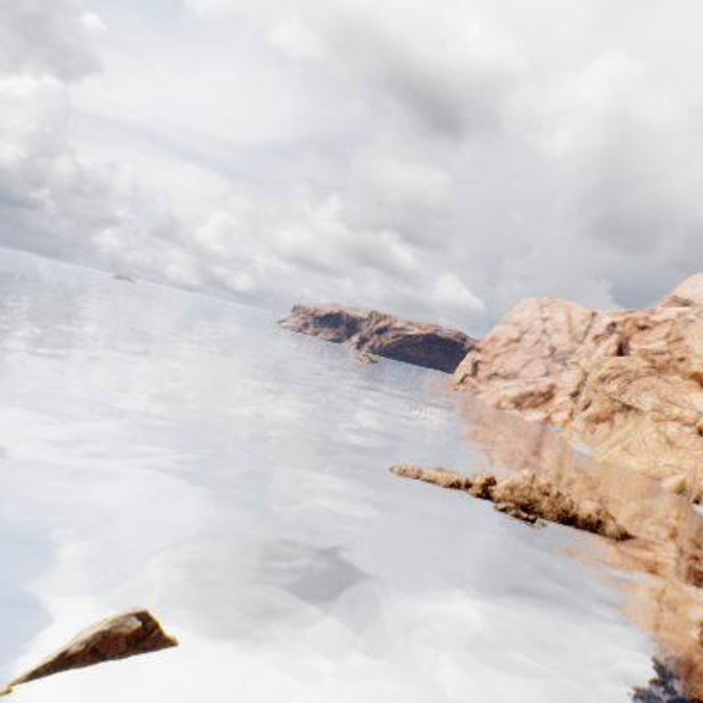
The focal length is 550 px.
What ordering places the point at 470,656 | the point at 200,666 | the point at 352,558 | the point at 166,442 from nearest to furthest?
the point at 200,666 → the point at 470,656 → the point at 352,558 → the point at 166,442

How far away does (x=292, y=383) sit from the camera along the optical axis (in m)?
75.7

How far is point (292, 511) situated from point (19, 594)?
44.1 feet

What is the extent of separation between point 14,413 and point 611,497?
157 feet

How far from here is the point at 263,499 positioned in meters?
29.8

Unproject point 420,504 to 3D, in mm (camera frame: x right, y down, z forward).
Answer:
(4517, 9642, 35002)

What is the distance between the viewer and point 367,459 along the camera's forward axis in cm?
4315

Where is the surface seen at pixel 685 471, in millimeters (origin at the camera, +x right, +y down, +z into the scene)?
(40411, 14482, 64122)

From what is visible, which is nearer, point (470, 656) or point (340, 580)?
point (470, 656)

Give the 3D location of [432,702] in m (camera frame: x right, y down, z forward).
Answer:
(2.45, 10.27, 16.50)

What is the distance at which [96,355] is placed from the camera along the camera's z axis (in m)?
61.5

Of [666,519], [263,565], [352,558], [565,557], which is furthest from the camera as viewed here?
[666,519]

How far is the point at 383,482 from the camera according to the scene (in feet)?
125

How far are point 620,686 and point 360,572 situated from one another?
34.1 feet

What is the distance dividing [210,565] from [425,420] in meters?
50.5

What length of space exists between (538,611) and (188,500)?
1684 centimetres

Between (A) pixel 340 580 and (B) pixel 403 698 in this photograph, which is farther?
(A) pixel 340 580

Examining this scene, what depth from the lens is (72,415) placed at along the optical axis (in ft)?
122

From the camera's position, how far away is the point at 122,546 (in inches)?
855

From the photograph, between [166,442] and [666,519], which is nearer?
[166,442]

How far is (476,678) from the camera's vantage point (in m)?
18.1

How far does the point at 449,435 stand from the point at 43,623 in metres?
50.2

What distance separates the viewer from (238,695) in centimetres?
1521
